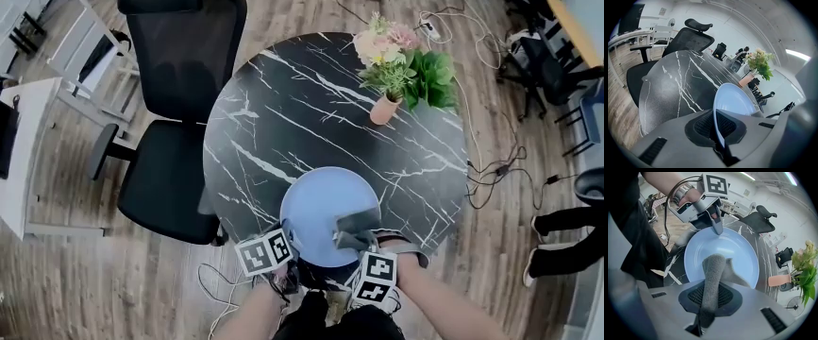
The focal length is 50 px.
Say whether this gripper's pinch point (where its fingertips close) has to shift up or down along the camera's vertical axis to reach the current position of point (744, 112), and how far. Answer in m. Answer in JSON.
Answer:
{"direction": "down", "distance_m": 0.066}

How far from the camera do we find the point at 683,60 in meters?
0.18

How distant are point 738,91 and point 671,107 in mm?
242

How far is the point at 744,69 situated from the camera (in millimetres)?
2404

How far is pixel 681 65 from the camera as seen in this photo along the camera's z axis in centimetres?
15.7

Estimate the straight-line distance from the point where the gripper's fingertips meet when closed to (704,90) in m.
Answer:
0.06

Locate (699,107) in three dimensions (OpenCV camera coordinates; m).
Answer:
(-0.029, 0.054, 0.105)

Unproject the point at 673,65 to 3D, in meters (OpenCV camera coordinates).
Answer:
(-0.131, -0.062, 0.133)

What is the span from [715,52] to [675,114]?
268.0 cm

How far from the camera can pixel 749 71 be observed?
2.33 meters

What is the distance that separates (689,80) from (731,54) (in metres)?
2.89

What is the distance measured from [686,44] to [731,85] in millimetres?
636

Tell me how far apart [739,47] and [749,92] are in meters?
2.74

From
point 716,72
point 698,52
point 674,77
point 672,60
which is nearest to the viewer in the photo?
point 674,77

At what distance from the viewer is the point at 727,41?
200.3 centimetres

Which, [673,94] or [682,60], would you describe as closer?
[673,94]

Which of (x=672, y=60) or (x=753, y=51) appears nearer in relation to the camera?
(x=672, y=60)

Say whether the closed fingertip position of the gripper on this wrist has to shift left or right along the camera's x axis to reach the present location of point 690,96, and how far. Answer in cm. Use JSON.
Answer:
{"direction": "left", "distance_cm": 6.1}

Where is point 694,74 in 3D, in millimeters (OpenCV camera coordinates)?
(-65, -38, 167)

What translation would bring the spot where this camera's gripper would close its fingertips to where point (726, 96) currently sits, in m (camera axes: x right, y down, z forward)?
(0.039, -0.011, 0.057)

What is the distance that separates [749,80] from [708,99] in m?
0.38

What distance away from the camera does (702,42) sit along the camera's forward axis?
44.4 cm

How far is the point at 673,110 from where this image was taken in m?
0.07

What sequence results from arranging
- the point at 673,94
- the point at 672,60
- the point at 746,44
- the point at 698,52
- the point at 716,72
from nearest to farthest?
the point at 673,94 < the point at 672,60 < the point at 716,72 < the point at 698,52 < the point at 746,44

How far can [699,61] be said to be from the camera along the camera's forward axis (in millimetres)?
252

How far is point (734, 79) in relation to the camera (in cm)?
39.7
